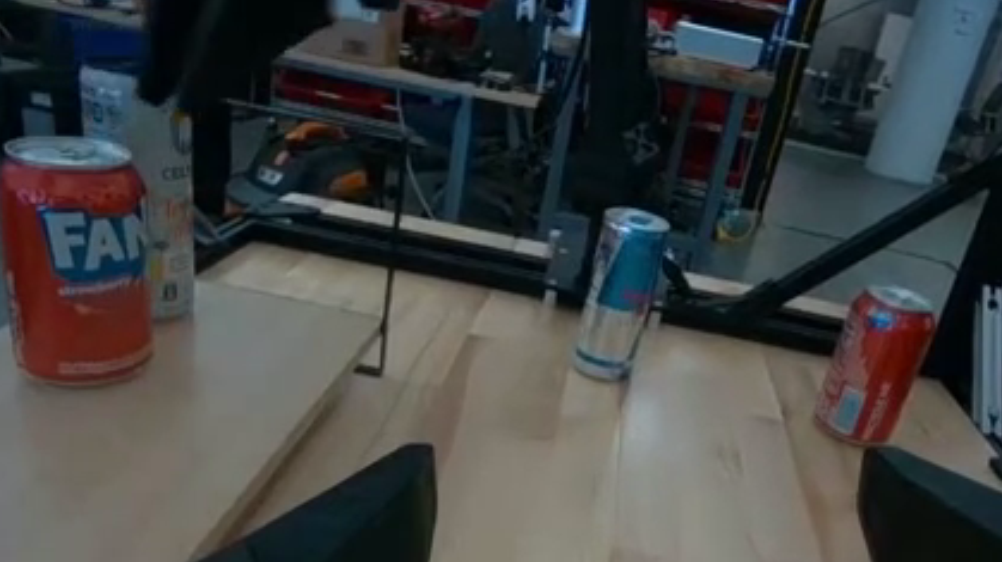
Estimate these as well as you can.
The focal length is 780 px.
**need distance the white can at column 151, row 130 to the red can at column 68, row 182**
Approximately 9.1 cm.

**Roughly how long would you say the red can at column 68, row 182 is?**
Approximately 12.8 cm.

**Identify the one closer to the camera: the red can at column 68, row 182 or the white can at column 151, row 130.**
The red can.

